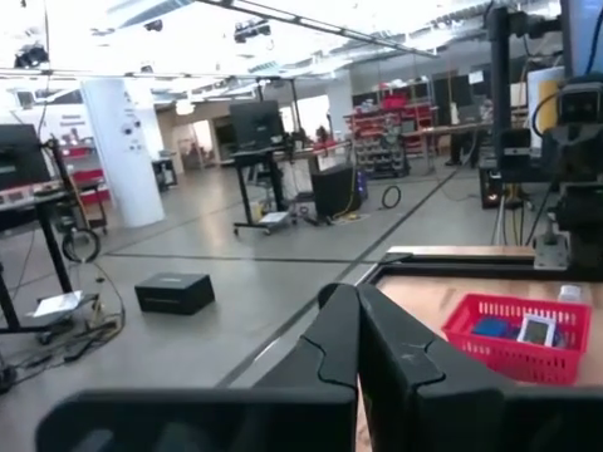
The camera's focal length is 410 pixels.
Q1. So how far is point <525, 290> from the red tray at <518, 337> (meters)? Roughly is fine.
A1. 0.2

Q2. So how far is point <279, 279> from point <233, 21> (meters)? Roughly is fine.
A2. 3.9

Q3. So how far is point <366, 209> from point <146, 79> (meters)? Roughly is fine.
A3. 3.5

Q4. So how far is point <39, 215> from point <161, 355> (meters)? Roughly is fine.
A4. 1.6

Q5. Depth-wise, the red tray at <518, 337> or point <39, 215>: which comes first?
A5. red tray at <518, 337>

